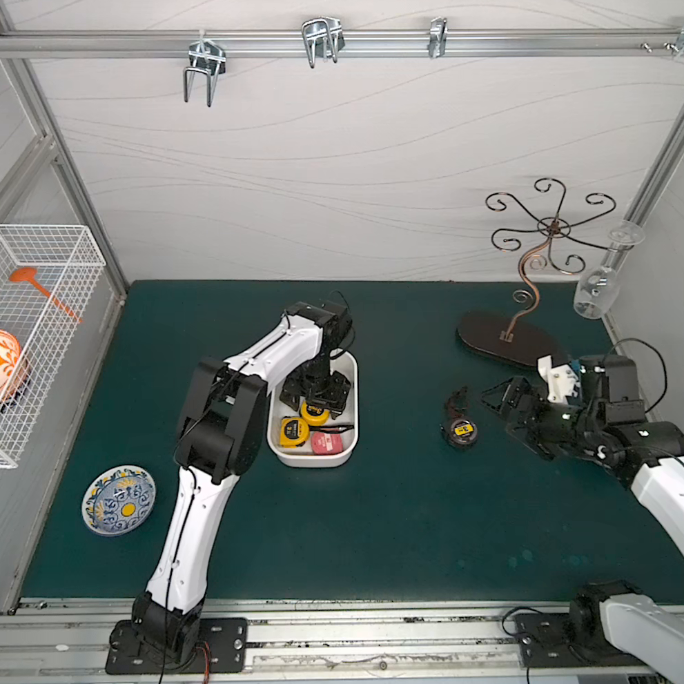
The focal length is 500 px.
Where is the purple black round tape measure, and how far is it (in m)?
(464, 430), 0.944 m
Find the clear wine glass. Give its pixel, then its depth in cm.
(595, 290), 90.5 cm
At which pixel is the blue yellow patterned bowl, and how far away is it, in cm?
(123, 496), 88.5 cm
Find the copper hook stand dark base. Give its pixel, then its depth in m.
(518, 336), 1.109 m
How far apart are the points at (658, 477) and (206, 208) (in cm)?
94.5
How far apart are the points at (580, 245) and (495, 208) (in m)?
0.160
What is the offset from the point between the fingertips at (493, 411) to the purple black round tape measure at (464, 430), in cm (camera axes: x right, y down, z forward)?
-1.4, 5.7, 13.8
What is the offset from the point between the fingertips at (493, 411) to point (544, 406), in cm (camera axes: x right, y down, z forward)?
4.4, -2.2, -9.3
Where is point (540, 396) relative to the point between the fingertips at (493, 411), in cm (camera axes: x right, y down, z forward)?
3.8, -3.7, -9.5
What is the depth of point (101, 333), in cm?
118.1
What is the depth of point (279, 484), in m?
0.924
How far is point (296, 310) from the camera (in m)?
0.783
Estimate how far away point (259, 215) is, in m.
1.108
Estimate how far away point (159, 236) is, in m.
1.149
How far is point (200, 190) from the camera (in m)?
1.065
